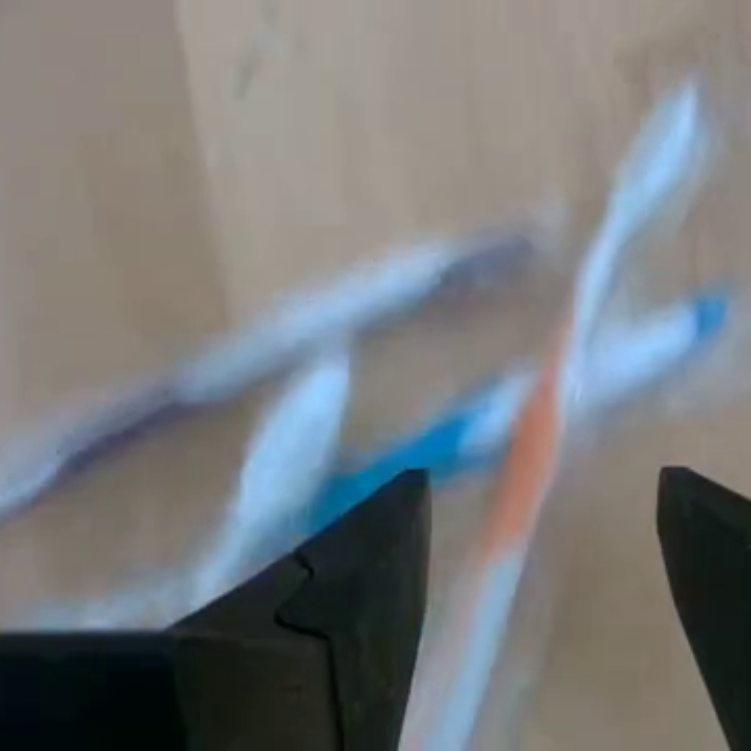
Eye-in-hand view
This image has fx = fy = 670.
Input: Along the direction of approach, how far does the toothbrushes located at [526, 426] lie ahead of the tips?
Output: 1.6 in.
